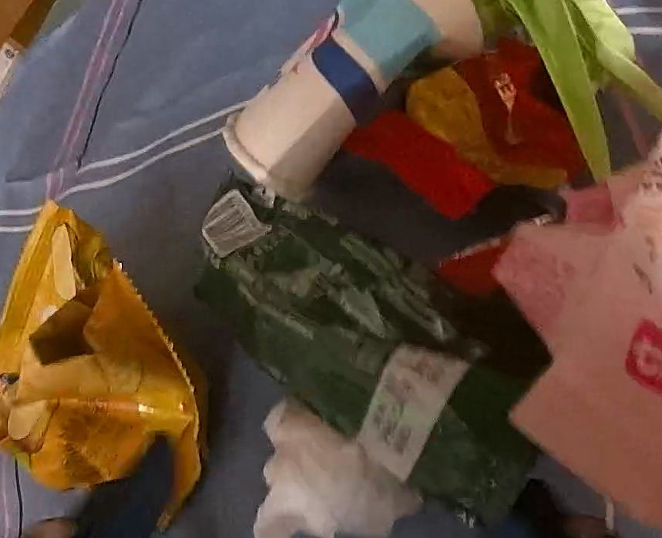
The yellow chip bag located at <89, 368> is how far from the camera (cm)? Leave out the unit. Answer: 12.7
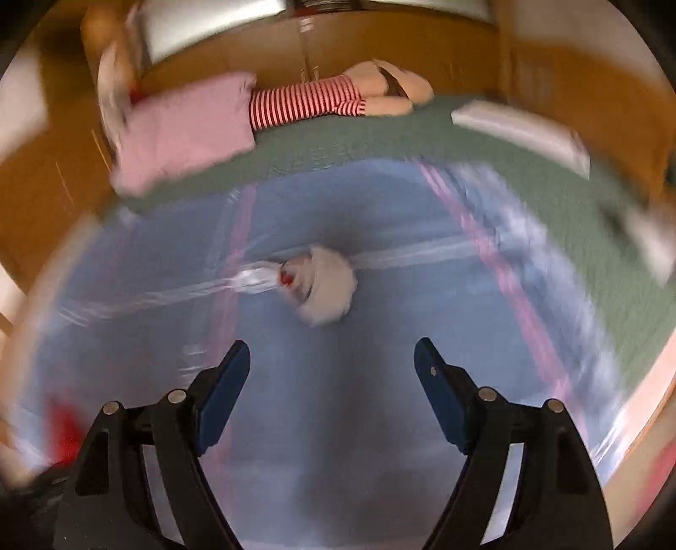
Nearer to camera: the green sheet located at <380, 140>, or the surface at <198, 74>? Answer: green sheet located at <380, 140>
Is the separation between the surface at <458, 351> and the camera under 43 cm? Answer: yes
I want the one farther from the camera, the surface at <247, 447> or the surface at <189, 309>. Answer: surface at <189, 309>
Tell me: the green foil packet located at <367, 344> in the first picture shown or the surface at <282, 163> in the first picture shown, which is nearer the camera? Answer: green foil packet located at <367, 344> in the first picture shown
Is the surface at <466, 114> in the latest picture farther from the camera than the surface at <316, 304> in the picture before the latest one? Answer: yes
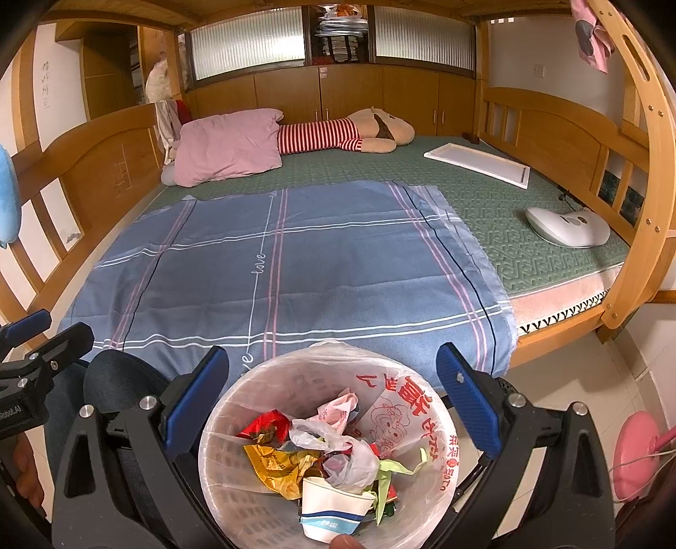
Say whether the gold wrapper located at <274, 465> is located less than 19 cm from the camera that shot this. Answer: no
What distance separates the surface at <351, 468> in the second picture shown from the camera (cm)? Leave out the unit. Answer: 16.6
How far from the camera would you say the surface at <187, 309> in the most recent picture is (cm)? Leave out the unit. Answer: 43.2
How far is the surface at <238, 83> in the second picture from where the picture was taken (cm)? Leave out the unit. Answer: 70.7
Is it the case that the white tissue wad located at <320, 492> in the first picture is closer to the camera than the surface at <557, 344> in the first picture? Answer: no
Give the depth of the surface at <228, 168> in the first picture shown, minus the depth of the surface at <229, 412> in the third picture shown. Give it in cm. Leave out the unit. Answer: -6.1
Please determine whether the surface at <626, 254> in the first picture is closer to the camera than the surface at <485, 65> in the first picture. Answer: yes
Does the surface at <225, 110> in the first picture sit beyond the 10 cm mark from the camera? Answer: yes
